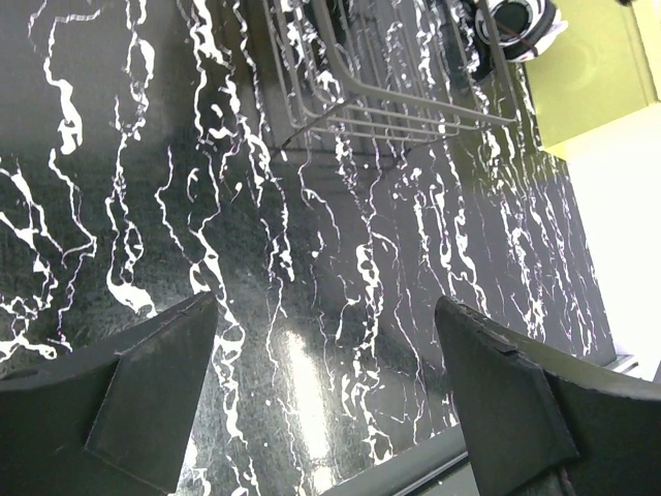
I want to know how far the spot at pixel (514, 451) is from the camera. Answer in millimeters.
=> 87 millimeters, roughly.
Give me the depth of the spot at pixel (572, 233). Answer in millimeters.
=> About 723 millimeters.
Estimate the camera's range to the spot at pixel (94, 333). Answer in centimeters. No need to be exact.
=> Approximately 25 centimeters.
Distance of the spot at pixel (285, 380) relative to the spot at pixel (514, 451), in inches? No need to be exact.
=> Around 10 inches.
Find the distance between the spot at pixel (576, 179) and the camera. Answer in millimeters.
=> Somewhere near 792 millimeters.
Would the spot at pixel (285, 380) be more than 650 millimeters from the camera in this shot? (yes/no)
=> no
